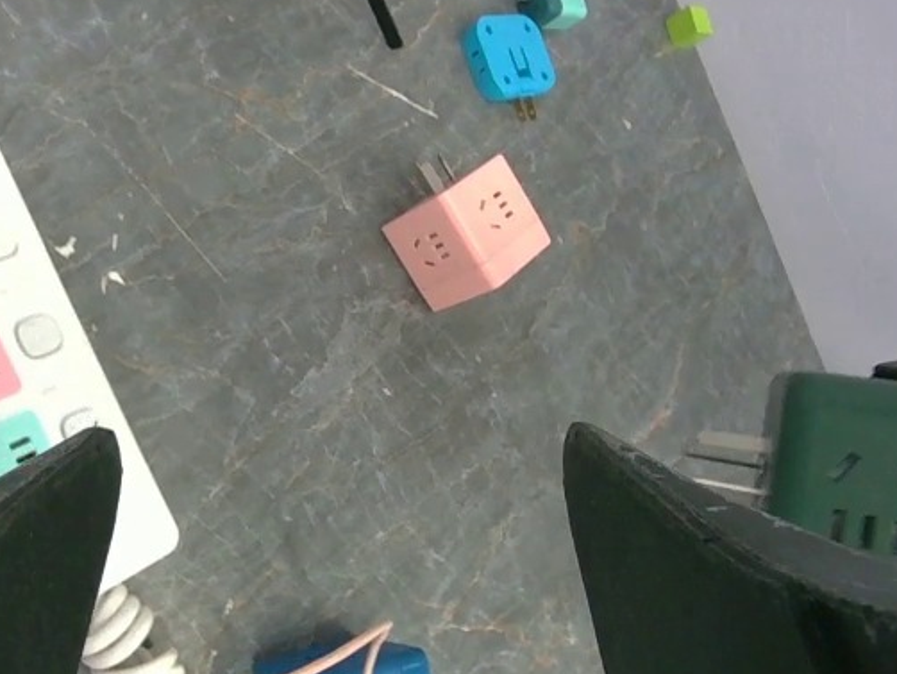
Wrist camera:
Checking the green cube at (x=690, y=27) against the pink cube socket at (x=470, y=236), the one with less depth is the pink cube socket.
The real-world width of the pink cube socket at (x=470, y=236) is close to 8 cm.
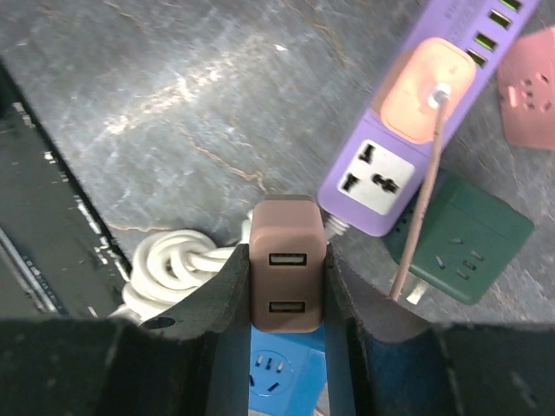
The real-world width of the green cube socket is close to 5 cm.
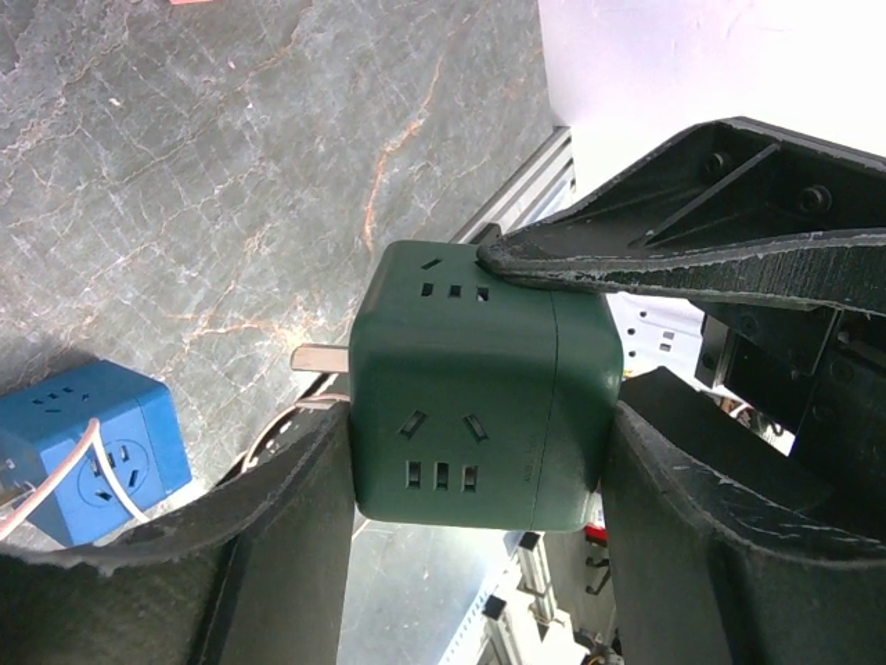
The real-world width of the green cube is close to 5 cm.
